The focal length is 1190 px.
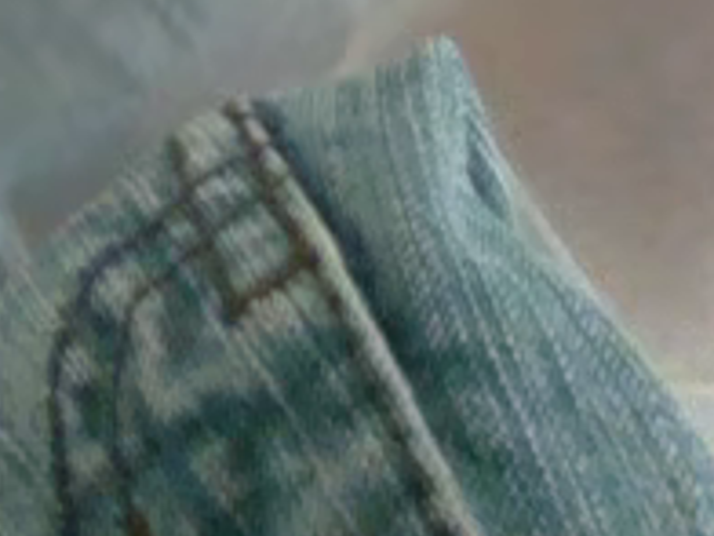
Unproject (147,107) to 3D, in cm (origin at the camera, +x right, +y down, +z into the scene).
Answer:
(-3.6, -2.7, 19.8)

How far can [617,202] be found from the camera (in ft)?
0.73

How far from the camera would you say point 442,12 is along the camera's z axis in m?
0.22

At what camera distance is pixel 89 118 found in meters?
0.19

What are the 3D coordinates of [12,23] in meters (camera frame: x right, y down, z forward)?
(-0.058, -0.041, 0.192)

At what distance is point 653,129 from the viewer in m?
0.23

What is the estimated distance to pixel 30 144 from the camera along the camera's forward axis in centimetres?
19.1

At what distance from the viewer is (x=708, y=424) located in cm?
22.1

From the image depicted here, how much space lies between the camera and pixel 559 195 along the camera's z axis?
21.8 cm

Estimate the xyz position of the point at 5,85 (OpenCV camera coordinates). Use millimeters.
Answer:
(-59, -31, 191)

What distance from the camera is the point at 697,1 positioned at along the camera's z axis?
0.23m

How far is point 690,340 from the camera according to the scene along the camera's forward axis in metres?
0.22
